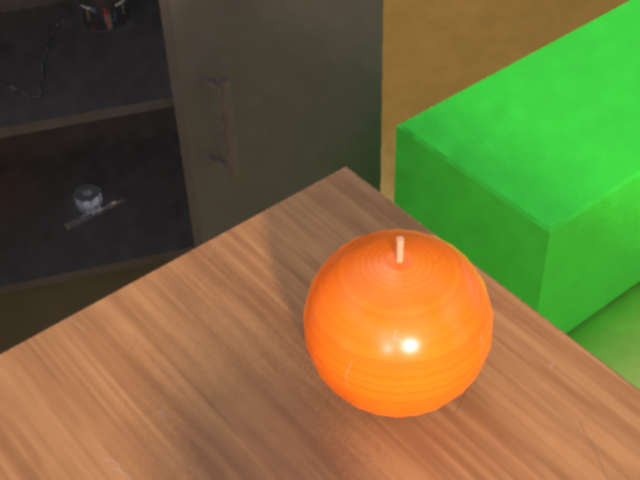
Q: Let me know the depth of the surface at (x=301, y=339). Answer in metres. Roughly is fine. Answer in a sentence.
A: By my estimate, the surface at (x=301, y=339) is 0.44 meters from the camera.
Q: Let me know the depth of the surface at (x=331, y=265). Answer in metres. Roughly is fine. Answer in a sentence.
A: By my estimate, the surface at (x=331, y=265) is 0.39 meters from the camera.
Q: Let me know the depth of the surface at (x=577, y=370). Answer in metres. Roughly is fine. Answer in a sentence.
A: By my estimate, the surface at (x=577, y=370) is 0.42 meters from the camera.
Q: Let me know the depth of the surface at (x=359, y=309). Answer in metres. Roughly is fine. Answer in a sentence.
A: By my estimate, the surface at (x=359, y=309) is 0.37 meters from the camera.
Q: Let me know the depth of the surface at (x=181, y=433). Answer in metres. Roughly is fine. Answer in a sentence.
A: By my estimate, the surface at (x=181, y=433) is 0.41 meters from the camera.
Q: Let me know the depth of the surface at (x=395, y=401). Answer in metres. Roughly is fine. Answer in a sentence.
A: By my estimate, the surface at (x=395, y=401) is 0.38 meters from the camera.
